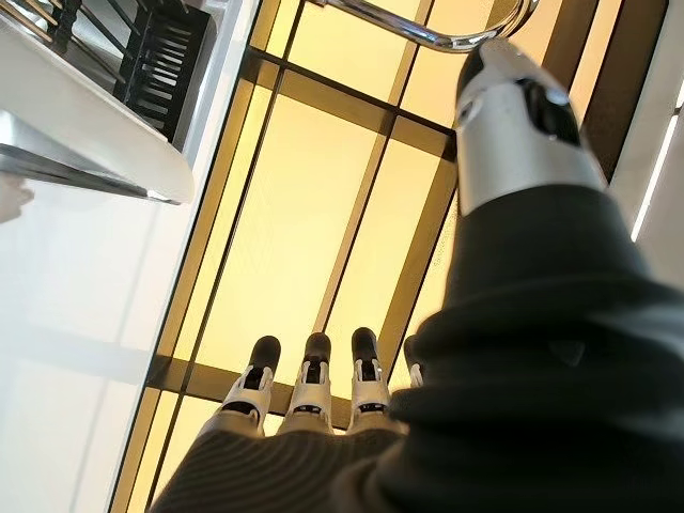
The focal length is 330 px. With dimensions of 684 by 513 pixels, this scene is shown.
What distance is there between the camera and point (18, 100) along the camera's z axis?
13.7 centimetres

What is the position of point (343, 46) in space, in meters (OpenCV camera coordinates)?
(0.016, -0.381, 0.584)

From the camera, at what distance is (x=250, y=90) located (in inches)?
22.31

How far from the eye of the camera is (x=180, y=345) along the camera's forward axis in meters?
0.593

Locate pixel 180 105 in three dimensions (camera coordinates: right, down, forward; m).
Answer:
(-0.183, -0.185, 0.391)

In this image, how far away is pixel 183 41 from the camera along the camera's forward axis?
1.267ft

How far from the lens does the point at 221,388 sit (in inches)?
23.44

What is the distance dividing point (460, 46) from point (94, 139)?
0.514 m

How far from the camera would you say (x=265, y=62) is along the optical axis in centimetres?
55.2

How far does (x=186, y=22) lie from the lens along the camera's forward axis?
0.386 meters

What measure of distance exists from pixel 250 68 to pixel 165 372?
0.548 metres

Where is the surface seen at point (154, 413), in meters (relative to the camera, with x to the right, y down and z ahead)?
(-0.316, 0.268, 0.580)

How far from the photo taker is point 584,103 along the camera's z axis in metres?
0.684

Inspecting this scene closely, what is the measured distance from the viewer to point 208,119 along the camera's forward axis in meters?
0.457
